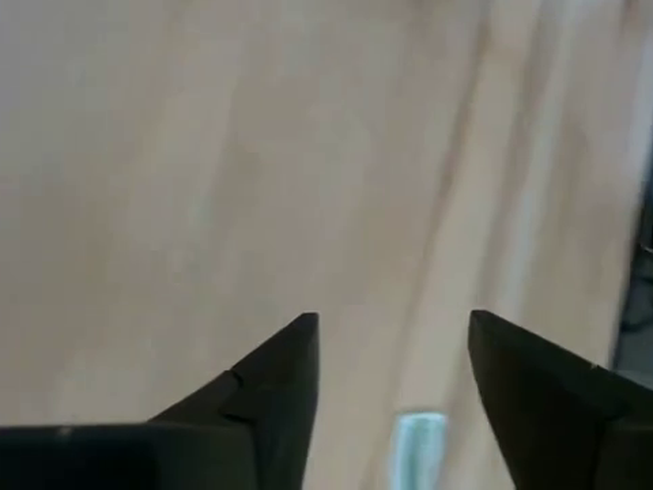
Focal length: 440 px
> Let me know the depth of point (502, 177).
256 mm
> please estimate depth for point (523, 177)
267 mm
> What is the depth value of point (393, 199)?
213 mm
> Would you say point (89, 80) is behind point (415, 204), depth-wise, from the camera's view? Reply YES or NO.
NO
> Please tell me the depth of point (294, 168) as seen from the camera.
185 mm
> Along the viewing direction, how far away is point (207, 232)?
167 mm
